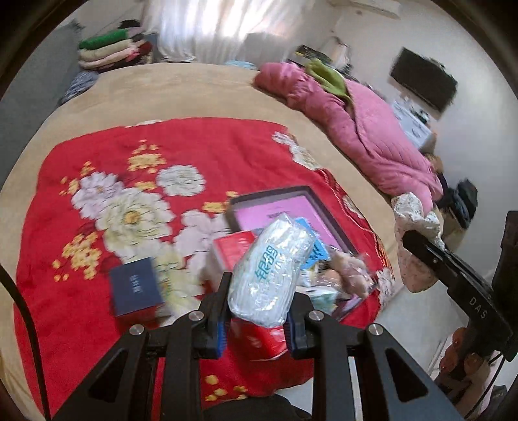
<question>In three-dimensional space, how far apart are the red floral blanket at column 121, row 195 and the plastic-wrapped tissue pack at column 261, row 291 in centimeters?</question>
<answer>42 cm</answer>
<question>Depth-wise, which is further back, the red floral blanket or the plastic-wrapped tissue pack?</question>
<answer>the red floral blanket</answer>
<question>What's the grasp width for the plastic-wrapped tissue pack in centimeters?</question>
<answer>3 cm</answer>
